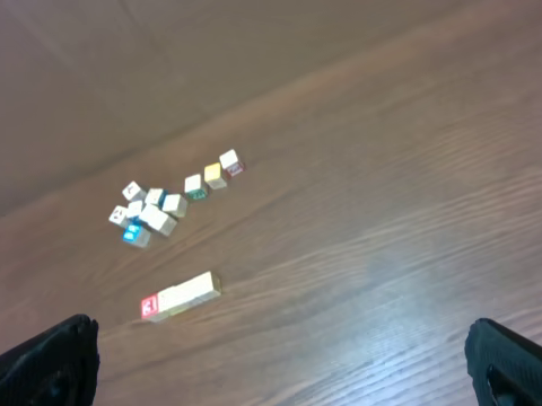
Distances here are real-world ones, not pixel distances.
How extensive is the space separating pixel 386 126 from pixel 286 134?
0.179 m

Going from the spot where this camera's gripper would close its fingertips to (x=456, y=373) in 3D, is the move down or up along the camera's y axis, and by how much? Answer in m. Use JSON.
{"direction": "down", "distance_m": 0.155}

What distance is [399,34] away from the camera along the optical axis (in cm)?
68.1

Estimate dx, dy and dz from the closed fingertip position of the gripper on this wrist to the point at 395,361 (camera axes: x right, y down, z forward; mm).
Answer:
(142, 152, 327)

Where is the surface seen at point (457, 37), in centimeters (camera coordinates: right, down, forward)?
(33.1, -29.3, 62.3)

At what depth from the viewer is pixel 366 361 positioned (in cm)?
43.4

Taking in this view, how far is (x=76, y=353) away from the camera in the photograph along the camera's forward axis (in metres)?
0.083

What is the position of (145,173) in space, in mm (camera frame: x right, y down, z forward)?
(-256, -61, 764)

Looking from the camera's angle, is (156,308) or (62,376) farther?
(156,308)

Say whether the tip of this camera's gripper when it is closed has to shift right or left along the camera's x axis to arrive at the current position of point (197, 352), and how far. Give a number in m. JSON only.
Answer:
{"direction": "left", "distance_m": 0.109}

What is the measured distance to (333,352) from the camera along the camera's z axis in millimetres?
454

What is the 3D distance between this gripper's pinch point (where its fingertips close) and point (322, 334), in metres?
0.404

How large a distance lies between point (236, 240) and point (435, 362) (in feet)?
1.079

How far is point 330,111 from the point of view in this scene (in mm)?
653

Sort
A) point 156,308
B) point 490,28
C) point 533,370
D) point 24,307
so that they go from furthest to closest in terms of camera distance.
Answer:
point 24,307 → point 490,28 → point 156,308 → point 533,370

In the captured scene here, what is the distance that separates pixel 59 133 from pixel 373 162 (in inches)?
24.06

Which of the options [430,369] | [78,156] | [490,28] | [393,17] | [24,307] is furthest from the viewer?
[78,156]

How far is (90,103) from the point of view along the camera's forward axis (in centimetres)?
70.1

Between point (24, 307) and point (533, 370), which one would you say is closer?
point (533, 370)

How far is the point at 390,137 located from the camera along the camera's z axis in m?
0.577

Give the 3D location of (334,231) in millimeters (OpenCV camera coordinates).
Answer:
(94, 42, 534)

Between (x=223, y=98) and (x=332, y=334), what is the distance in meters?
0.500

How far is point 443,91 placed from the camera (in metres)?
0.580

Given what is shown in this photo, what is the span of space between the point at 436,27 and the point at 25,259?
3.043 ft

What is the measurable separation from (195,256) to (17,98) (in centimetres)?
43.1

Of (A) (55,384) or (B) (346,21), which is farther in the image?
(B) (346,21)

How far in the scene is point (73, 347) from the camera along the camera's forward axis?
0.271ft
